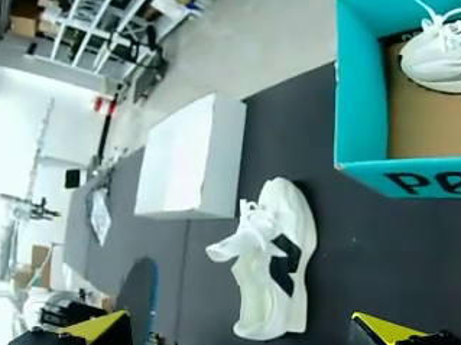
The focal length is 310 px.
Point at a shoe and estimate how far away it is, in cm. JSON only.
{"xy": [265, 257], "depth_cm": 48.4}
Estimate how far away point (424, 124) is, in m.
0.39
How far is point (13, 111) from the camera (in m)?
3.63
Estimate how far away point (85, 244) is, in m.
1.82
